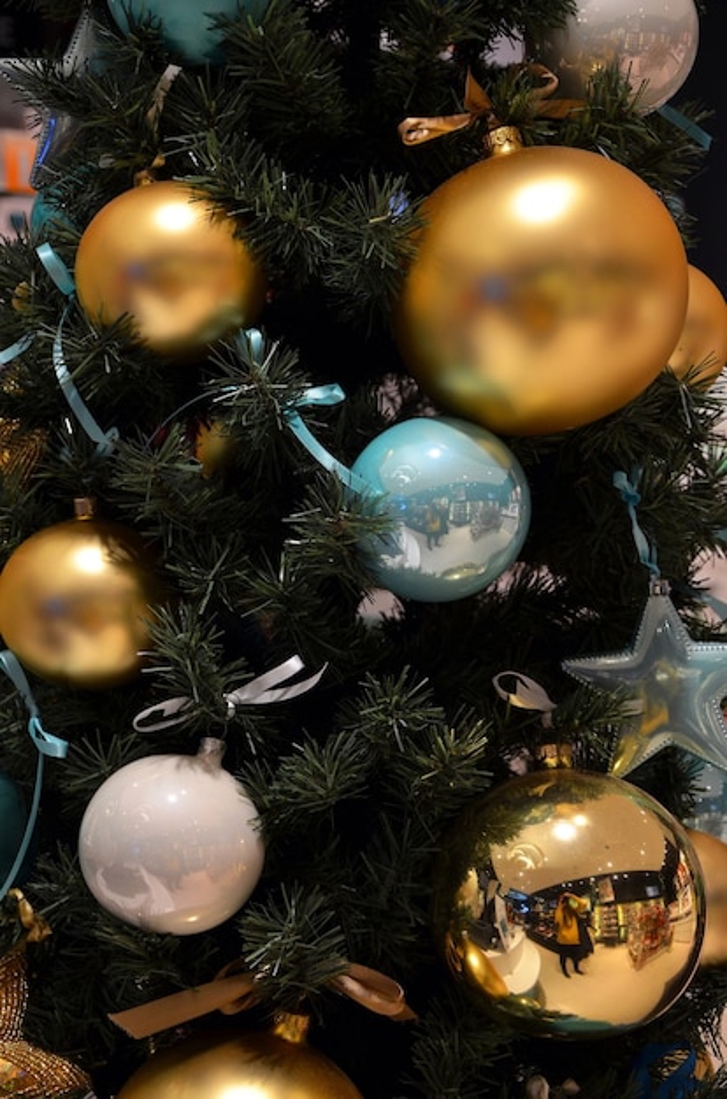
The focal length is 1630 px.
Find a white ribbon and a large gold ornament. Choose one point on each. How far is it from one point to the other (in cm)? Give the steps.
White ribbon: at (236, 697), depth: about 71.7 cm
Large gold ornament: at (543, 288), depth: about 69.1 cm
Offset across the image: about 22.1 cm
Depth offset = 71.7 - 69.1 = 2.6 cm
Straight-line distance = sqrt(offset across the image^2 + depth offset^2) = sqrt(22.1^2 + 2.6^2) = 22.3 cm
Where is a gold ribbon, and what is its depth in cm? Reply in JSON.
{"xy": [246, 998], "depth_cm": 72.4}
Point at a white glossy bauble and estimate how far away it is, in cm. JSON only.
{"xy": [172, 843], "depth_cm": 68.6}
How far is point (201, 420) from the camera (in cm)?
77.5
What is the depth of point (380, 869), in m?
0.73
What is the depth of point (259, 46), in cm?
71.8
